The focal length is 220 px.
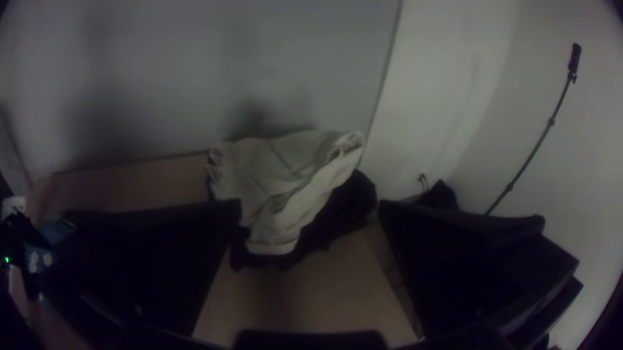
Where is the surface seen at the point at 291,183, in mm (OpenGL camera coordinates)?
(-33, -56, -359)

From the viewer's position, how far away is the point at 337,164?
0.368 metres

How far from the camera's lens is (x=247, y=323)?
11.29 inches

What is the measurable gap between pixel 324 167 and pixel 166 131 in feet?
1.969

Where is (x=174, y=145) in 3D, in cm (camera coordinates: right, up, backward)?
(-49.1, 1.1, -69.0)

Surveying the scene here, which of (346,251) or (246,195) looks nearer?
(246,195)

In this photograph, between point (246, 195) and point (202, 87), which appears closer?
point (246, 195)

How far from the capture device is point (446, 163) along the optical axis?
4.609 ft

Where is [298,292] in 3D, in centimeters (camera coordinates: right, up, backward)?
(-2.5, -26.6, -35.0)

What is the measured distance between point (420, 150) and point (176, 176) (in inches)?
46.81

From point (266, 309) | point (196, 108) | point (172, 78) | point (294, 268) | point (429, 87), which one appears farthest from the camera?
point (429, 87)

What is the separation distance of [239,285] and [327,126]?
0.648m

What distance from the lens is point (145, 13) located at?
15.54 inches

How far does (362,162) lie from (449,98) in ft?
1.889

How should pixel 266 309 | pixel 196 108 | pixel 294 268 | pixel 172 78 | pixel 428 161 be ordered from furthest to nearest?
pixel 428 161 > pixel 196 108 > pixel 172 78 > pixel 294 268 > pixel 266 309

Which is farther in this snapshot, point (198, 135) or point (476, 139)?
point (476, 139)

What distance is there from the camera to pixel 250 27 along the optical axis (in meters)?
0.540

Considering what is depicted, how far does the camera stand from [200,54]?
539 millimetres

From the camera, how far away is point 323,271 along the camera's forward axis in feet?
1.273

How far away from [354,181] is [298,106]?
44.3 centimetres

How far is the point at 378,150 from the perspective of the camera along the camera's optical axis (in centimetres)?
105.0

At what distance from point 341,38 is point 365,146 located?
0.519m

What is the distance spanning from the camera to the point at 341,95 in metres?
0.785
